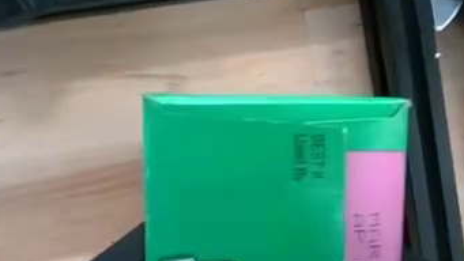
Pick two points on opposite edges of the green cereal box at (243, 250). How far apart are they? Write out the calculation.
Physical span ≈ 4.0 cm
Opposite edges: (146, 250), (400, 250)
Span in the image = 400 - 146 = 254 px
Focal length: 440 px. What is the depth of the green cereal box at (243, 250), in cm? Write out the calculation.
Depth = focal length × physical span / span in the image = 440 × 4.0 / 254 = 6.9 cm
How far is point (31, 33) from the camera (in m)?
0.177
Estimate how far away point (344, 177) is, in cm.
6.7
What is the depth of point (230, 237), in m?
0.068
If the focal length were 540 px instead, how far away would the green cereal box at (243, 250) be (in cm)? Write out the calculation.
Depth = focal length × physical span / span in the image = 540 × 4.0 / 254 = 8.5 cm
